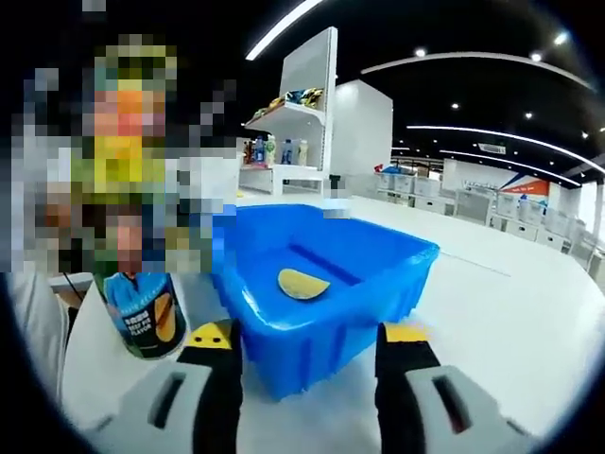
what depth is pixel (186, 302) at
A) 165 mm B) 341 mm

A

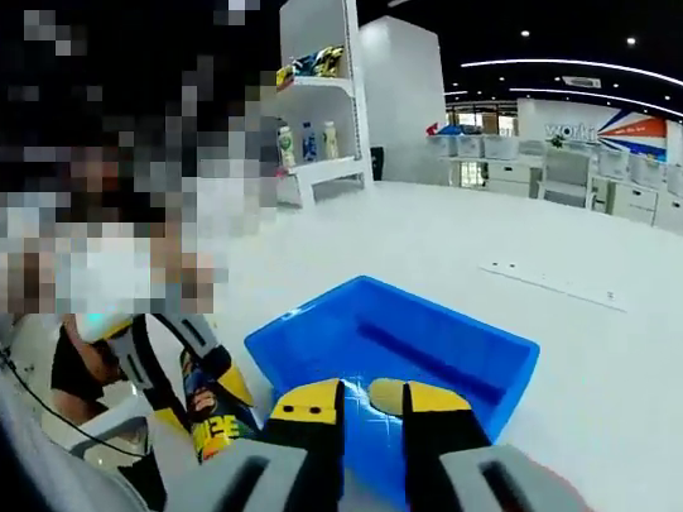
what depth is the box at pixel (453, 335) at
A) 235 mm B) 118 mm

A

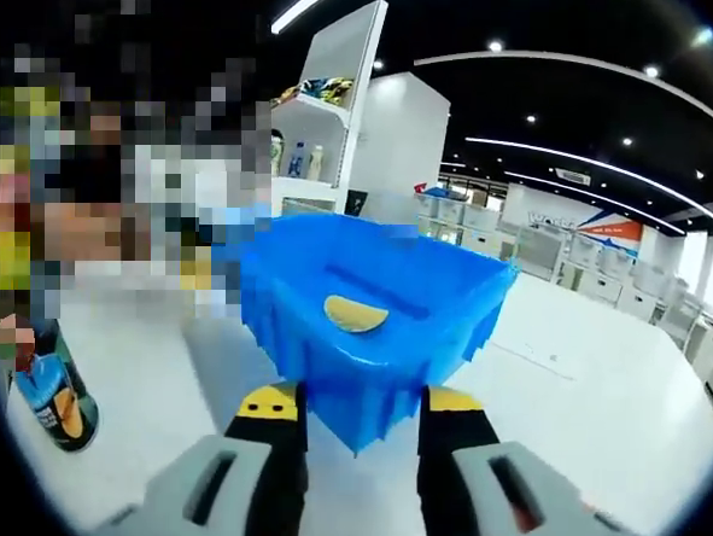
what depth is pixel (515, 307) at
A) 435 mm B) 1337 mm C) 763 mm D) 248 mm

A

